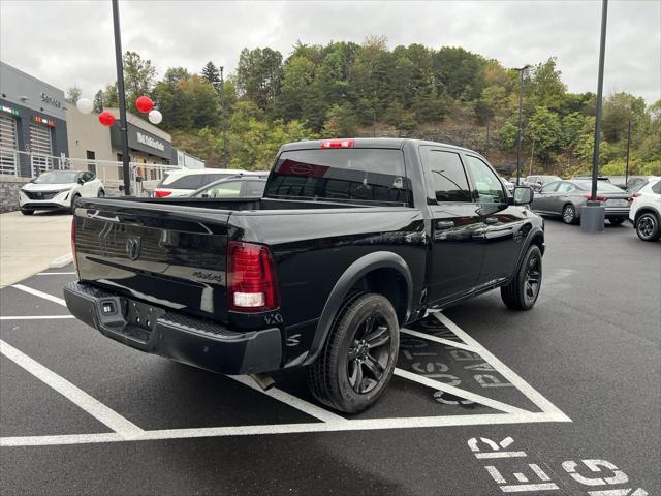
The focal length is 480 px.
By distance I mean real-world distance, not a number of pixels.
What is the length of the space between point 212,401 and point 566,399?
257 cm

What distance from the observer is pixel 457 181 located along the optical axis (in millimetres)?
4281

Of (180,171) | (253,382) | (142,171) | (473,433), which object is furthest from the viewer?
(142,171)

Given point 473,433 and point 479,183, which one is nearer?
point 473,433

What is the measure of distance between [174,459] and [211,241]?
1285mm

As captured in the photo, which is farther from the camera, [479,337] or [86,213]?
[479,337]

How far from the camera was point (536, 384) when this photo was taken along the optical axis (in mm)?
3748

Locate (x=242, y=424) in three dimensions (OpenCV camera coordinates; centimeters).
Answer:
(-58, 115, 311)

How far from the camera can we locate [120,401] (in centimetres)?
342

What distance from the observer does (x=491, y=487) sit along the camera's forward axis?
245cm

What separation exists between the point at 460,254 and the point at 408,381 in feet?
3.90

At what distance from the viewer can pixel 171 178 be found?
495 inches

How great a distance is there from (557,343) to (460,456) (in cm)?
248

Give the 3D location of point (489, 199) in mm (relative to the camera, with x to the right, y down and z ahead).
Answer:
(1567, -475, 4715)

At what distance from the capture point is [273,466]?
2645 millimetres

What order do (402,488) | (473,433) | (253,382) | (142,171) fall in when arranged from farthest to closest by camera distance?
(142,171)
(253,382)
(473,433)
(402,488)

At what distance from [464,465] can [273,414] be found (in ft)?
4.22

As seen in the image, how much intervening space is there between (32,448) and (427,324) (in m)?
3.75

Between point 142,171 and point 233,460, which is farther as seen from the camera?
point 142,171

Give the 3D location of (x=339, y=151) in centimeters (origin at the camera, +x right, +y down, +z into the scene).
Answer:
(7, -82, 406)

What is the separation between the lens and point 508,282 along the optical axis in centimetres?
536

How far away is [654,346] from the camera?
4.67 meters

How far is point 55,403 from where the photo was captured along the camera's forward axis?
337 cm
